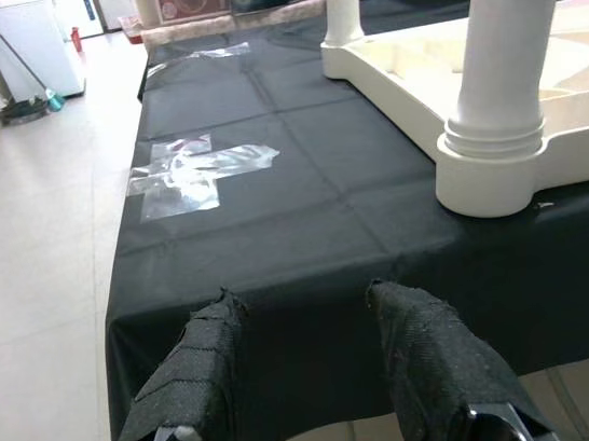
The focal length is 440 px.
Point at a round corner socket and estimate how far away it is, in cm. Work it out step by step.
Location: (477, 188)
Endpoints: (437, 173), (535, 181)
Size in the image = sqrt((535 - 437)^2 + (181 - 173)^2) = 98 px
Physical size: about 5.2 cm
Distance from the camera = focal length * physical size / size in the image = 440 * 5.2 / 98 = 23.3 cm
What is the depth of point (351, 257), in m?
0.239
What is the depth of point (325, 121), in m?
0.415
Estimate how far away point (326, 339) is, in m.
0.231
